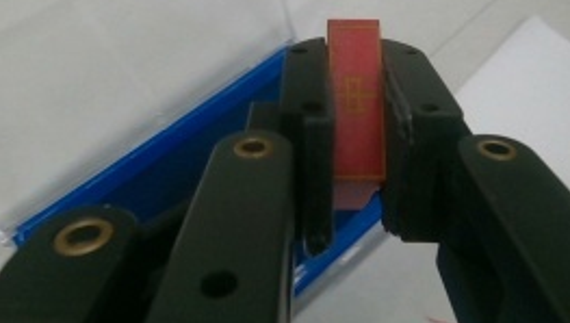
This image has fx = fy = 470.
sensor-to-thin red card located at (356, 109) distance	0.10 m
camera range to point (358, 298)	0.18 m
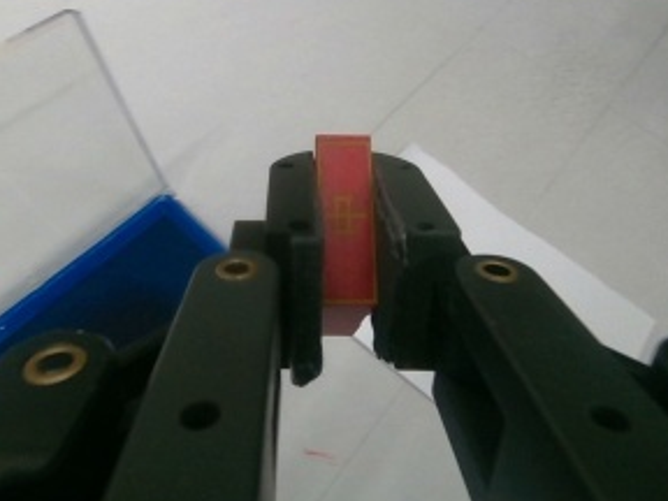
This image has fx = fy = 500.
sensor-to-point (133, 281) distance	0.20 m
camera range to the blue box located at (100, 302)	0.20 m
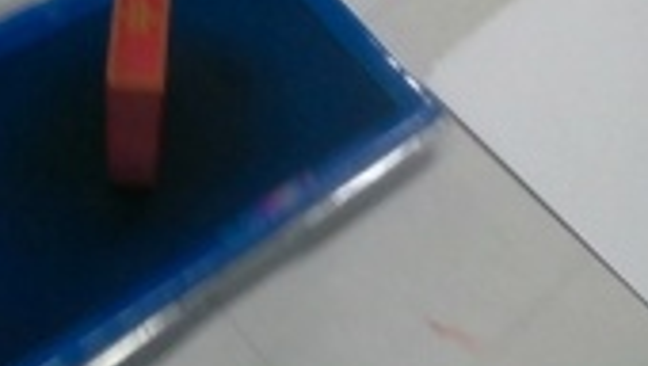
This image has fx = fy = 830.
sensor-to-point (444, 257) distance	0.21 m
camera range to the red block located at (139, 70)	0.15 m
